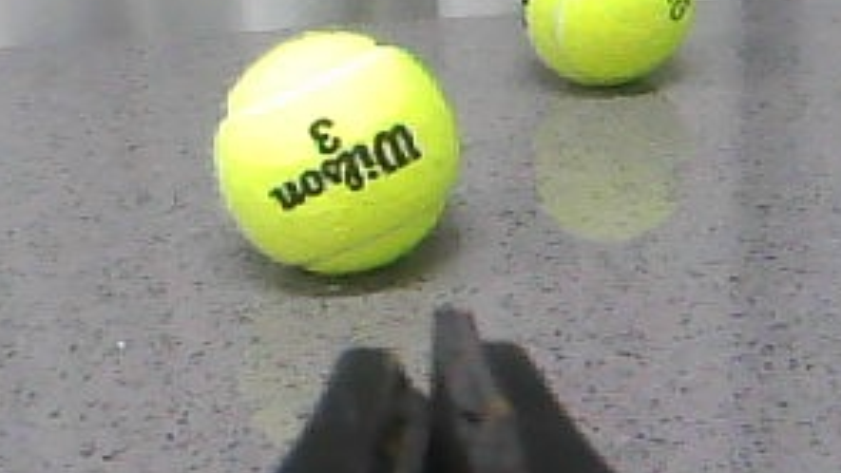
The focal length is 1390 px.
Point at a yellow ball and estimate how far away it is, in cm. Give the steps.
Location: (337, 141)
Edges: (225, 114), (448, 193)
Span in the image = √((448 − 225)² + (193 − 114)²) = 237 px
True span ≈ 6.5 cm
Distance from the camera = focal length × true span / span in the image = 1390 × 6.5 / 237 = 38.1 cm
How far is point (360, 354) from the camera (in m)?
0.121
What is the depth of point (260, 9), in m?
0.671
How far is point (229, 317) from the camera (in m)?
0.378
